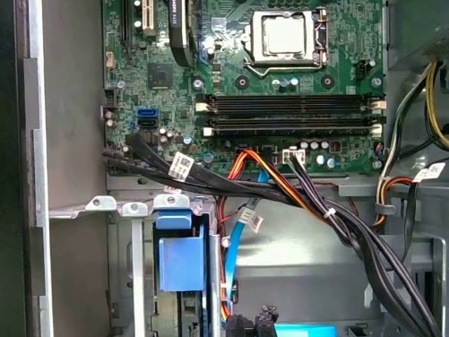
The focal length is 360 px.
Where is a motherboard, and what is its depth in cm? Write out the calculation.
Location: (227, 62)
Opposite edges: (105, 73), (383, 73)
Apparent span = 383 − 105 = 278 px
Actual span ≈ 24.4 cm
Depth = focal length × actual span ÷ apparent span = 360 × 24.4 ÷ 278 = 31.6 cm
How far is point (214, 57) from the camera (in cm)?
30.8
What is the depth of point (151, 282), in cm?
17.9
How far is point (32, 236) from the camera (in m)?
0.159
